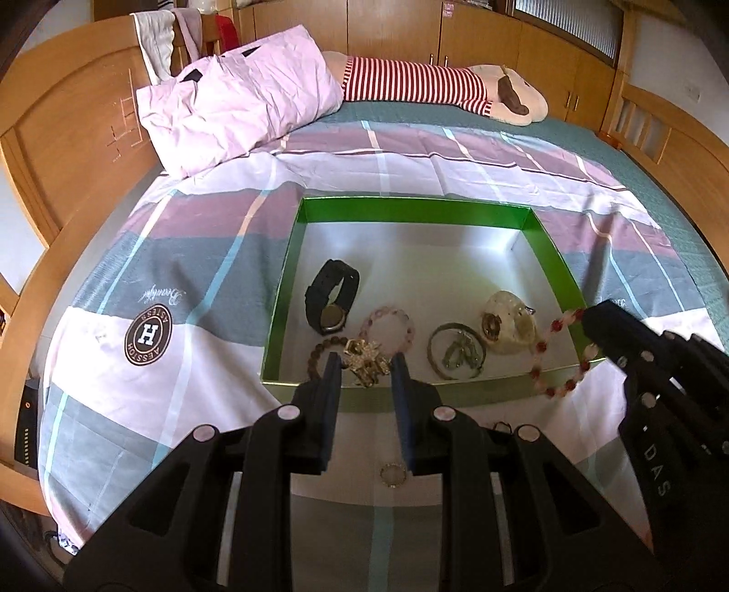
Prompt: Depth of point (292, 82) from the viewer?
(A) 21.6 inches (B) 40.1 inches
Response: A

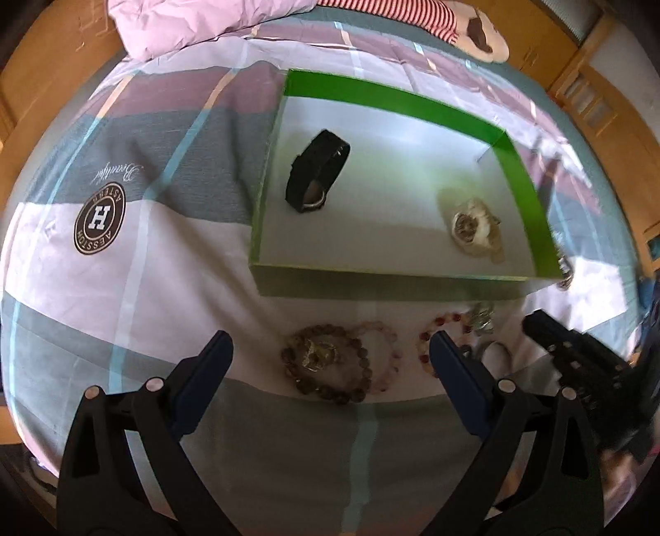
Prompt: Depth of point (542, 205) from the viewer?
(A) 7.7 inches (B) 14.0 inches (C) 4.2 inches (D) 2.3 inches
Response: A

